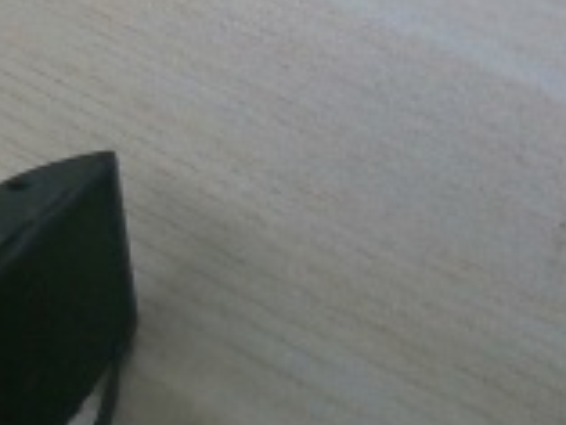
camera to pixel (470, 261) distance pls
Around 4.0in
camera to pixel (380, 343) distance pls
Around 3.9in
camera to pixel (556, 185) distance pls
Around 4.0in
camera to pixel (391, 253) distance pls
Around 4.1in
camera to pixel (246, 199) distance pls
Around 4.3in
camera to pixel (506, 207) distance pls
Around 4.0in
